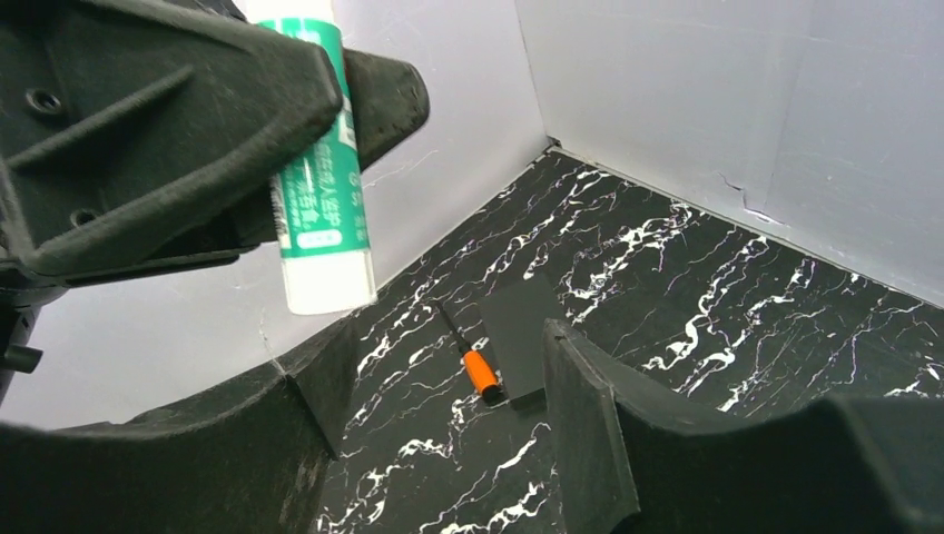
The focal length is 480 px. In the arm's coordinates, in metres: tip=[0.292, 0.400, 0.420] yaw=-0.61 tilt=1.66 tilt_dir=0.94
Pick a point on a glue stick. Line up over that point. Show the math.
Glue stick: at (316, 188)
Going straight down, the gripper lands at: (447, 328)
Offset right in the picture ≈ -0.003 m
Offset up in the picture ≈ -0.013 m, ignoring height (the point only appears above the landing spot because of the viewpoint)
Picture right, in the arm's axes = (cos(yaw), sin(yaw)) = (cos(-0.61), sin(-0.61)) = (0.820, -0.573)
Picture up, in the arm's axes = (-sin(yaw), cos(yaw)) = (0.573, 0.820)
Move = offset right · picture right + offset up · picture up = -0.003 · (0.820, -0.573) + (-0.013) · (0.573, 0.820) = (-0.010, -0.009) m
Target = tip + move = (0.292, 0.400) + (-0.010, -0.009) = (0.282, 0.391) m
Length of the move = √((-0.010)² + (-0.009)²) = 0.013 m
Lined up to begin with (within 0.02 m)? 0.013 < 0.02, so yes
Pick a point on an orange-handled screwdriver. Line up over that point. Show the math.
Orange-handled screwdriver: at (483, 378)
Going straight down, the gripper lands at: (447, 328)
Offset right in the picture ≈ -0.090 m, ignoring height (the point only appears right of the landing spot because of the viewpoint)
Offset up in the picture ≈ 0.220 m, ignoring height (the point only appears below the landing spot because of the viewpoint)
Picture right, in the arm's axes = (cos(yaw), sin(yaw)) = (cos(-0.61), sin(-0.61)) = (0.820, -0.573)
Picture up, in the arm's axes = (-sin(yaw), cos(yaw)) = (0.573, 0.820)
Move = offset right · picture right + offset up · picture up = -0.090 · (0.820, -0.573) + 0.220 · (0.573, 0.820) = (0.052, 0.232) m
Target = tip + move = (0.292, 0.400) + (0.052, 0.232) = (0.344, 0.632) m
Length of the move = √(0.052² + 0.232²) = 0.238 m
Lined up to begin with (within 0.02 m)? 0.238 ≥ 0.02, so no
